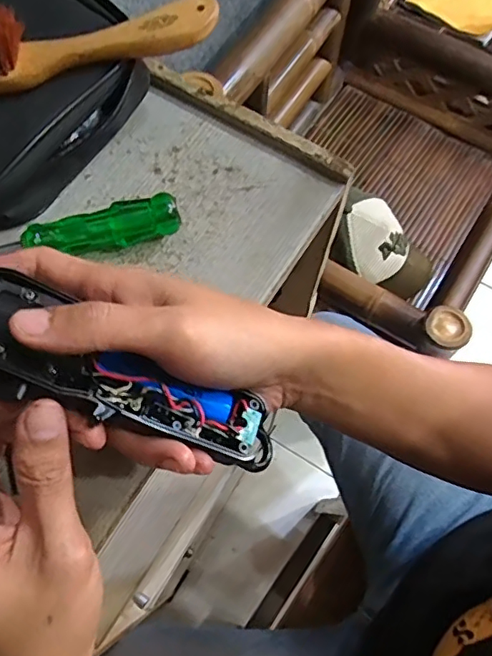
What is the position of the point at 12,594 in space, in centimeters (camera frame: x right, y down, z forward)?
(-9.2, 10.5, 21.0)

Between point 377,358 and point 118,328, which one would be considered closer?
point 118,328

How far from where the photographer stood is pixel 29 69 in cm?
31.8

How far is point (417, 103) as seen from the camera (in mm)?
1114

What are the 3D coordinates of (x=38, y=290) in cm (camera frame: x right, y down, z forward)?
(-9.4, -1.6, 24.5)

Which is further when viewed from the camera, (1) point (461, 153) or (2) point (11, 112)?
(1) point (461, 153)

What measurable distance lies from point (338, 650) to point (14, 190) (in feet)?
1.655

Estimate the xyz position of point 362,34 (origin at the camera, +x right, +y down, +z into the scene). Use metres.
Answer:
(0.227, -0.573, 1.098)

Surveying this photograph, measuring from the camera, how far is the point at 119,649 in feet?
2.031

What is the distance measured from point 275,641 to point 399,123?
0.963 meters

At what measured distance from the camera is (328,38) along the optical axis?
3.085ft

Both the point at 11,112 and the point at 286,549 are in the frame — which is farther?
the point at 286,549

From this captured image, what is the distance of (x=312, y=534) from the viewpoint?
1.001 meters

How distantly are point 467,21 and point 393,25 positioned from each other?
315mm

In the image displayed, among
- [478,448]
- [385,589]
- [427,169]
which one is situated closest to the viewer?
[478,448]

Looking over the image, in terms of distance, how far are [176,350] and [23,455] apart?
7.9cm

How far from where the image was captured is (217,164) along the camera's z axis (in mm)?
368

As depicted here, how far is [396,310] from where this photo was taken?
83.0 cm

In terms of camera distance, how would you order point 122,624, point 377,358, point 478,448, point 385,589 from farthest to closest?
point 122,624
point 385,589
point 478,448
point 377,358

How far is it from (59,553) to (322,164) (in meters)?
0.273

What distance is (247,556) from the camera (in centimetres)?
110.5

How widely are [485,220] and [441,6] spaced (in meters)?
0.532

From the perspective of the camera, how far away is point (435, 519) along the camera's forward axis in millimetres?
562
